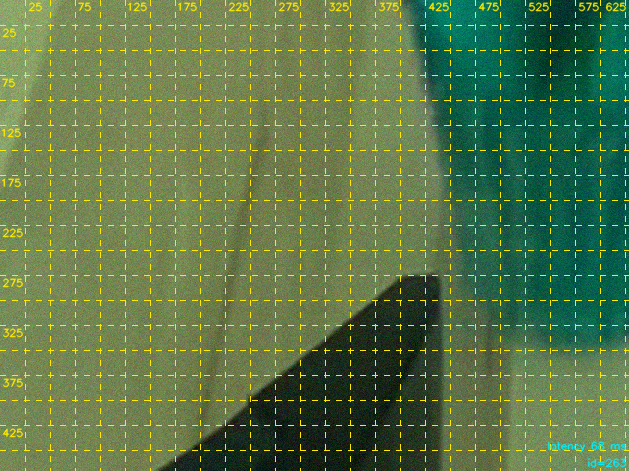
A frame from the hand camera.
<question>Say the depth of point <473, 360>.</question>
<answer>About 247 millimetres.</answer>
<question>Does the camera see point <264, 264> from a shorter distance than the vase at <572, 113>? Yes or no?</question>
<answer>No.</answer>
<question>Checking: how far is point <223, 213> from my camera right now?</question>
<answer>About 277 millimetres.</answer>
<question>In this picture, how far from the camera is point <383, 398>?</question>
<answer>About 77 millimetres.</answer>
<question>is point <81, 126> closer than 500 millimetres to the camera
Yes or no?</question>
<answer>Yes.</answer>
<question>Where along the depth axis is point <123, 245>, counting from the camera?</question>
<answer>About 279 millimetres.</answer>
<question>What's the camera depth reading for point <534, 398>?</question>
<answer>About 241 millimetres.</answer>
